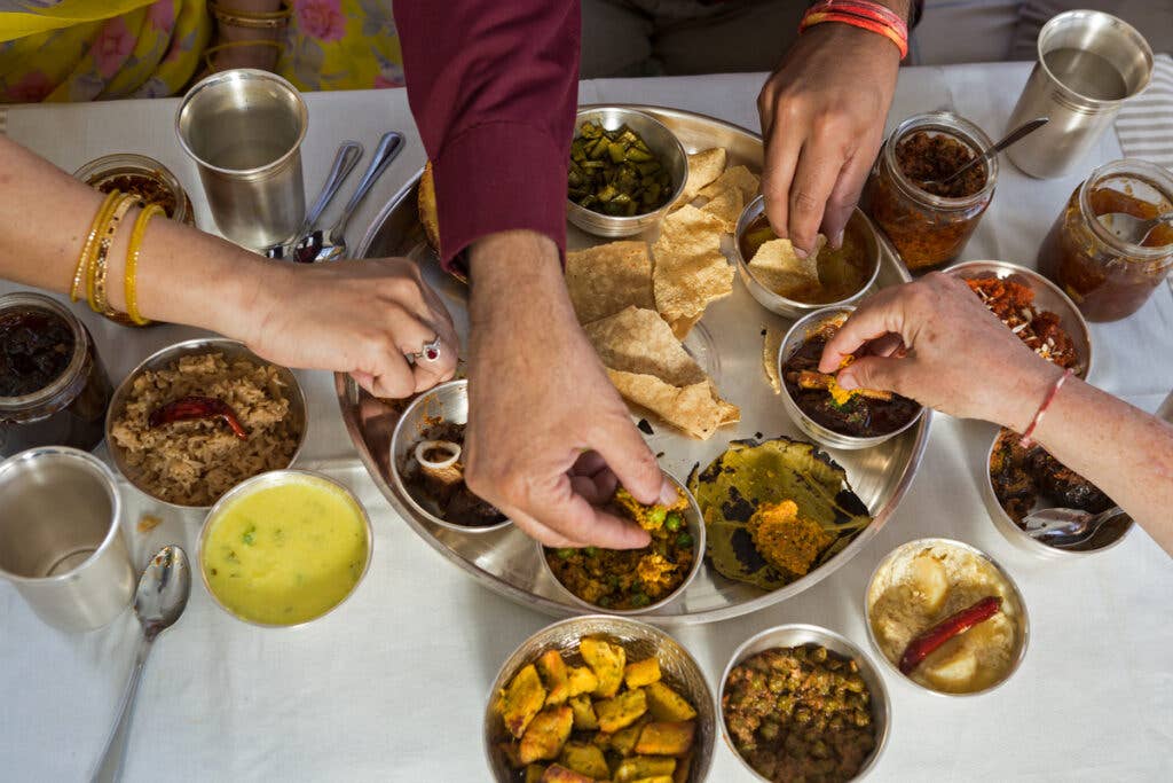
What is the maximum extent of the stainless steel tumbler at pixel (248, 153)? In metres, please. Number only.
=> 0.110
How far into the scene is the stainless steel tumbler at pixel (248, 153), counting from the camera? In metres, please. Number only.
=> 0.914
Any idea how wide the large silver thali platter at pixel (674, 448) is? In metres, please. Number only.
=> 0.365
Estimate the silver serving bowl at pixel (174, 358)'s real width, not how big it looks in the image. In metres, please. Number only.
=> 0.116
What's the actual width across the jar of red chili pickle at pixel (930, 204)? In metres, please. Number only.
=> 0.078
